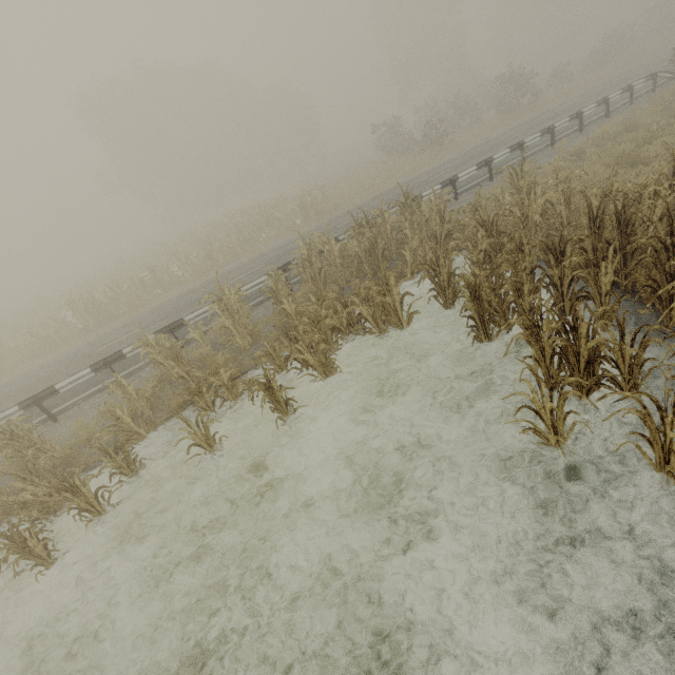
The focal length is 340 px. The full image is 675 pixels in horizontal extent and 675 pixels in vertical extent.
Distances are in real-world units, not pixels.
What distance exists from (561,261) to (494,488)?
3.89m

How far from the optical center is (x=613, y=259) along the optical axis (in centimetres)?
647

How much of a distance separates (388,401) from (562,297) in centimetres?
370

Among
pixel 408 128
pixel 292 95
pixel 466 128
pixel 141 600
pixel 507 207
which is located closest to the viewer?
pixel 141 600

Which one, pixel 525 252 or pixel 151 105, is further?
pixel 151 105

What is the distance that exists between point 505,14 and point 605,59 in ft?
93.9

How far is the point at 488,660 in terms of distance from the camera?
3.29m

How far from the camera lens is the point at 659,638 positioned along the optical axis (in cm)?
295

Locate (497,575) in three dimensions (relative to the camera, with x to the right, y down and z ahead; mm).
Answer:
(1795, 2671, 3791)

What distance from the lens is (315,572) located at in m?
4.68

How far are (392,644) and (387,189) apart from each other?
2098cm

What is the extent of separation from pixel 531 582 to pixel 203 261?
23804 mm

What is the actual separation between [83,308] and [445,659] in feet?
68.5

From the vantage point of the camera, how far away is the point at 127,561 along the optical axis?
5934 mm

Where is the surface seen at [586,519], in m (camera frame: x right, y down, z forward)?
(2.84, 2.07, 3.84)

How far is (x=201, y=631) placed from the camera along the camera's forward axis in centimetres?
457

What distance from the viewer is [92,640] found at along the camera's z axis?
4988 millimetres

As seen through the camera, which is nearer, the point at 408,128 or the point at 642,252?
the point at 642,252

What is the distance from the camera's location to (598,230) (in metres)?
5.84

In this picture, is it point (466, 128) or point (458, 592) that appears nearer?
point (458, 592)

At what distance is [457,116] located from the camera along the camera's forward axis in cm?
3069

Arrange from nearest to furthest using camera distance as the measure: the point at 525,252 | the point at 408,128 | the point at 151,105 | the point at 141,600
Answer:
the point at 141,600, the point at 525,252, the point at 151,105, the point at 408,128
